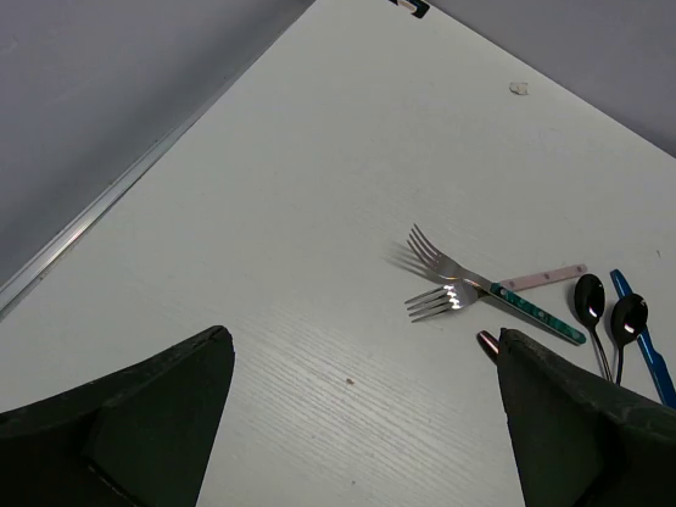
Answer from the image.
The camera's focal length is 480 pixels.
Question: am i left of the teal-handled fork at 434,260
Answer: Yes.

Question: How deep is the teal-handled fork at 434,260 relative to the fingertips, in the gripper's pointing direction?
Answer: 23.2 cm forward.

